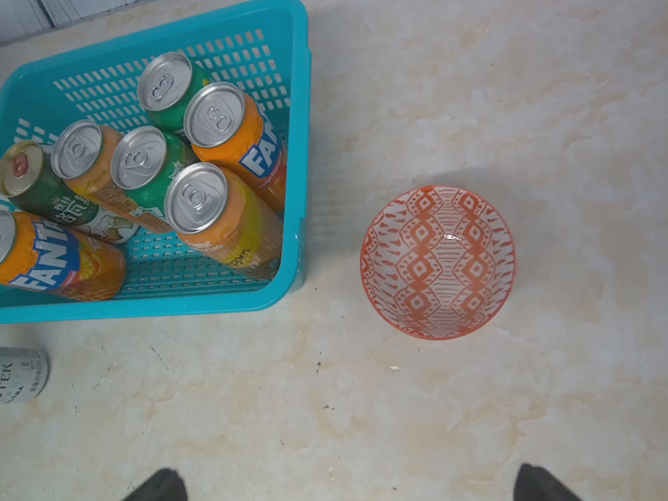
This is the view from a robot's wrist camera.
Is point 395,334 nearer the camera than point 82,336 is? (yes/no)
yes

From the camera's point of view, is point 465,97 or point 654,500 farther away?
point 465,97

From where the camera sits, does point 497,441 lie nearer than point 45,288? (yes/no)
yes

